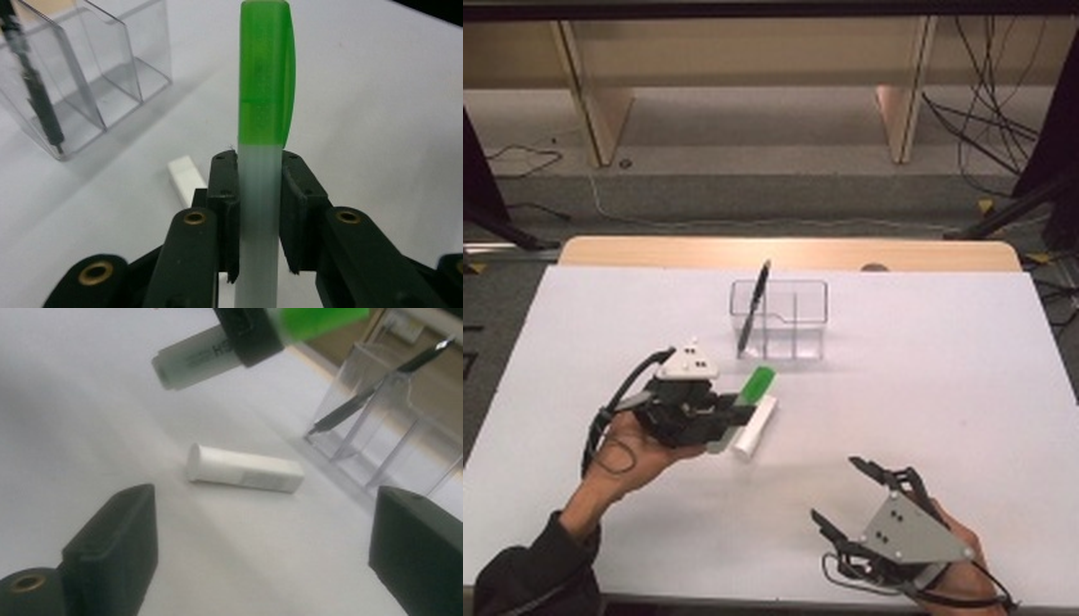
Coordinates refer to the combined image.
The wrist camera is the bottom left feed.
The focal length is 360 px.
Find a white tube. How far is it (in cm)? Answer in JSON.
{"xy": [244, 468], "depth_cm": 25.8}
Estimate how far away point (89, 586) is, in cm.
6.5
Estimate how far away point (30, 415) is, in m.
0.24
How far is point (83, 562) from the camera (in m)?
0.06
